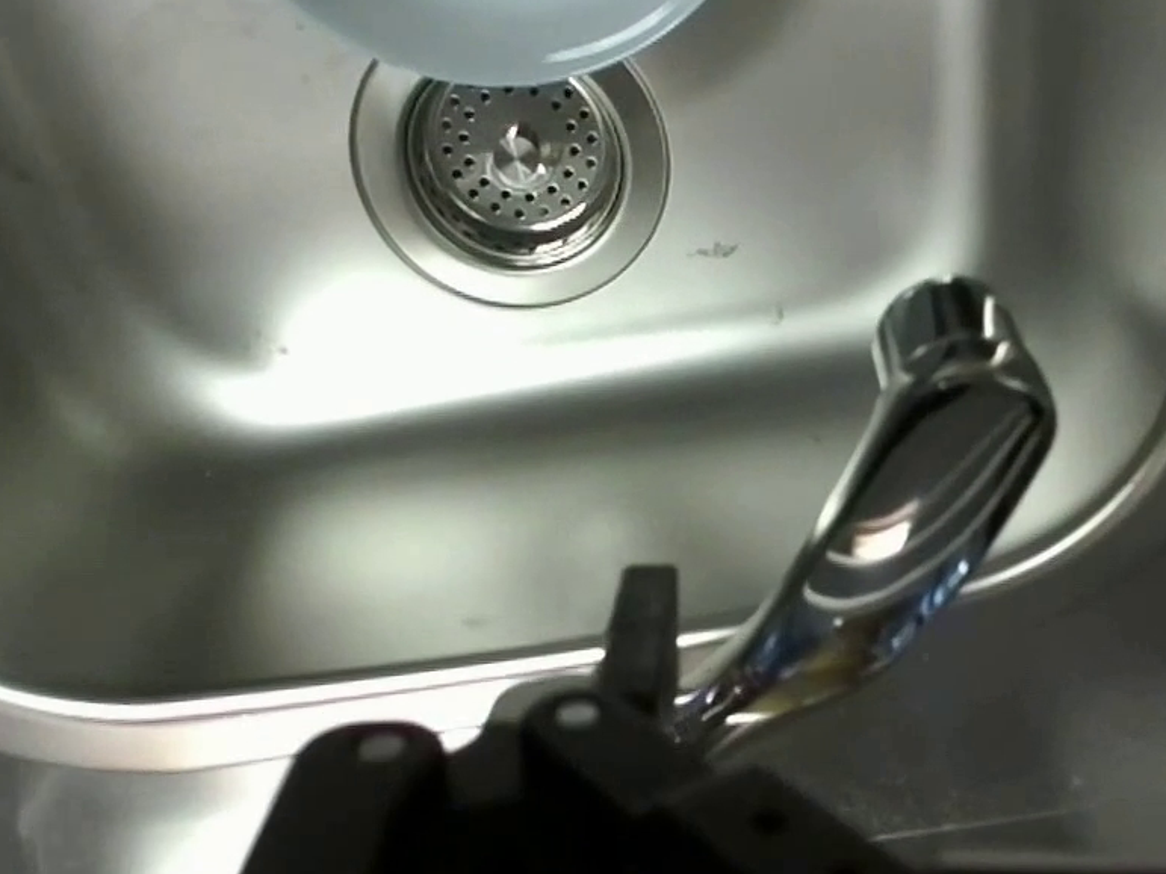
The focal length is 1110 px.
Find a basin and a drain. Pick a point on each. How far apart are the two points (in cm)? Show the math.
Basin: pixel (213, 472), depth ≈ 46.3 cm
Drain: pixel (510, 173), depth ≈ 44.7 cm
Difference in the image plane ≈ 17.5 cm
Depth difference = 46.3 - 44.7 = 1.6 cm
Straight-line distance = sqrt(difference in the image plane^2 + depth difference^2) = sqrt(17.5^2 + 1.6^2) = 17.6 cm
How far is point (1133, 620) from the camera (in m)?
0.47
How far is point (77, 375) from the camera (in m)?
0.43
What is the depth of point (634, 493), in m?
0.48
